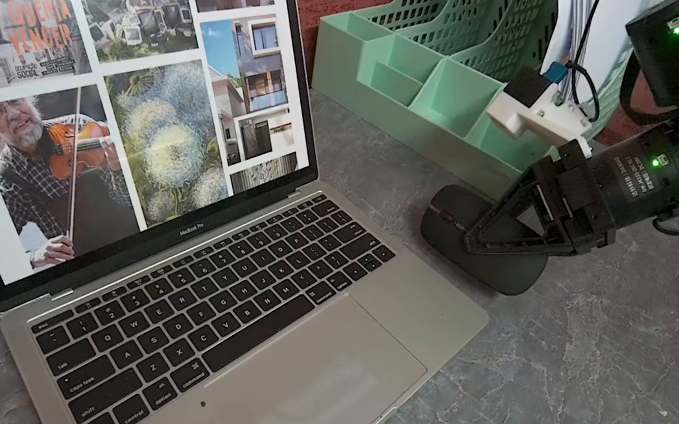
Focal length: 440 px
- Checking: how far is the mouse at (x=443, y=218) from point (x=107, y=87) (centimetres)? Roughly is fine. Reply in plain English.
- About 30 cm apart.
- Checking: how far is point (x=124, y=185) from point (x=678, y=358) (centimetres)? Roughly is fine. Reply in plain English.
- About 47 cm apart.
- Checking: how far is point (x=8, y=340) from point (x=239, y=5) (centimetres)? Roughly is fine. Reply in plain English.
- About 30 cm apart.
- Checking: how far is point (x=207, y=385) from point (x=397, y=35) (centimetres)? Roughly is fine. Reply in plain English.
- About 48 cm apart.
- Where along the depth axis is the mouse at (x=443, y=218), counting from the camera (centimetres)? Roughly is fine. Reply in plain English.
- It's about 41 cm away.
